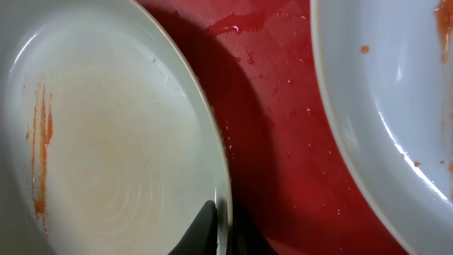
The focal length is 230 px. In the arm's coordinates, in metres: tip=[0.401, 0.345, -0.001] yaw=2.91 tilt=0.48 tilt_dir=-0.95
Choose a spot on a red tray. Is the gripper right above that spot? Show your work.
Red tray: pixel (241, 38)
Spot straight below the gripper: (223, 210)
Offset right in the picture ~ 0.004 m
Offset up in the picture ~ 0.070 m
Picture right, in the arm's axes = (cos(yaw), sin(yaw)) = (cos(2.91), sin(2.91)) = (-0.973, 0.230)
Picture up, in the arm's axes = (-sin(yaw), cos(yaw)) = (-0.230, -0.973)
Move = offset right * picture right + offset up * picture up = 0.004 * (-0.973, 0.230) + 0.070 * (-0.230, -0.973) = (-0.020, -0.067) m
Target = tip + move = (0.401, 0.345) + (-0.020, -0.067) = (0.381, 0.278) m
Length of the move = sqrt((-0.020)**2 + (-0.067)**2) = 0.070 m
Lined up (within 0.02 m)? 0.070 >= 0.02, so no
